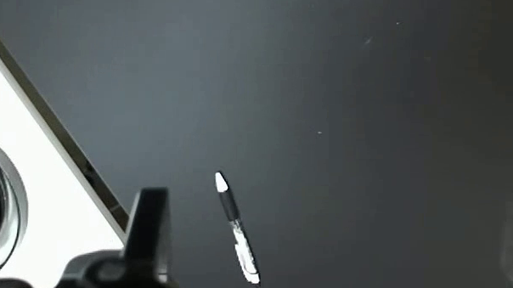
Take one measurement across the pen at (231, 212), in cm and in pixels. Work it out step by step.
Real span: about 13.4 cm
Edge pixels: (219, 171), (254, 285)
Span in the image = sqrt((254 - 219)^2 + (285 - 171)^2) = 119 px
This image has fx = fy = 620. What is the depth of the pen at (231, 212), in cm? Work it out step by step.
Depth = focal length * real span / span in the image = 620 * 13.4 / 119 = 69.8 cm
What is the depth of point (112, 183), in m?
0.661
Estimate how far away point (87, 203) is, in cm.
69.8
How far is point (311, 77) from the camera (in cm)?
61.6
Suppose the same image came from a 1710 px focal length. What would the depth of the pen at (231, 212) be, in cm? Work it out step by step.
Depth = focal length * real span / span in the image = 1710 * 13.4 / 119 = 192.6 cm
